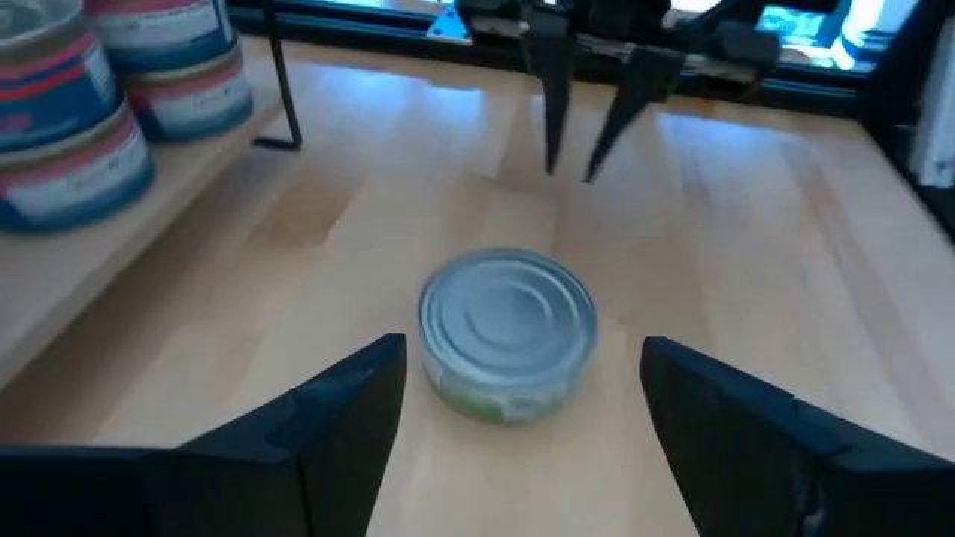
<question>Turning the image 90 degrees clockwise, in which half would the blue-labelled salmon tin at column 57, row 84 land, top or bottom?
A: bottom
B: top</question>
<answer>B</answer>
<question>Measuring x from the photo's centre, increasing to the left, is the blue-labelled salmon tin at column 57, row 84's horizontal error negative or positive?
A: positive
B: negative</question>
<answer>A</answer>
